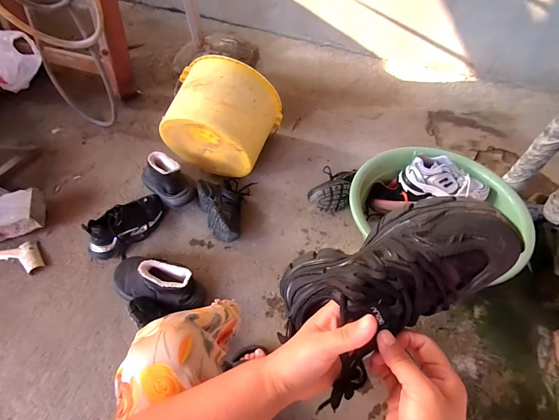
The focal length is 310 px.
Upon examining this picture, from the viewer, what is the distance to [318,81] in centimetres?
142.7

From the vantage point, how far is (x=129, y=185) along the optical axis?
1.107m

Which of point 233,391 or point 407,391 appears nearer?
point 407,391

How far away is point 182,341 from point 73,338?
0.676 m

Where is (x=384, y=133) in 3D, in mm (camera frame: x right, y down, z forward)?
(428, -312, 1243)

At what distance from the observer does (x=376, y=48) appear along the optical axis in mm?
1444

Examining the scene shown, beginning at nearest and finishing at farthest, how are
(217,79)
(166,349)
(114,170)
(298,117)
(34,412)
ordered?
(166,349) < (34,412) < (217,79) < (114,170) < (298,117)

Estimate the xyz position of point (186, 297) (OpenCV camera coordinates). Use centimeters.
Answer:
(-23.9, 22.5, 78.8)

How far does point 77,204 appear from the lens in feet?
3.433

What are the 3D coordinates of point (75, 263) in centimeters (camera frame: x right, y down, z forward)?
(-61.4, 16.1, 91.9)

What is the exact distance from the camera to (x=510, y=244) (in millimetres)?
251

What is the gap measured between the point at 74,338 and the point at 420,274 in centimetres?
90.0

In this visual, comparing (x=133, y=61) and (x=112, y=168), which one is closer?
(x=112, y=168)

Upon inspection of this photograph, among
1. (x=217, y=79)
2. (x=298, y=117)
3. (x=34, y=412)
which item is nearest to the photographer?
(x=34, y=412)

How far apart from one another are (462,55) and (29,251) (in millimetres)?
1778

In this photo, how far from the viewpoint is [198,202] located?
1.006m

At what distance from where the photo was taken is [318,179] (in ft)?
3.619

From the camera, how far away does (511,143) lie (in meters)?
1.182

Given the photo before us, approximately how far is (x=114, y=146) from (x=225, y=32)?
2.946 feet

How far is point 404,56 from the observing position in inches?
55.34

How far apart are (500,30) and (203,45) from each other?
123.5 centimetres

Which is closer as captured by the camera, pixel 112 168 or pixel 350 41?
pixel 112 168

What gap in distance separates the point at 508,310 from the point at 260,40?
5.080 ft
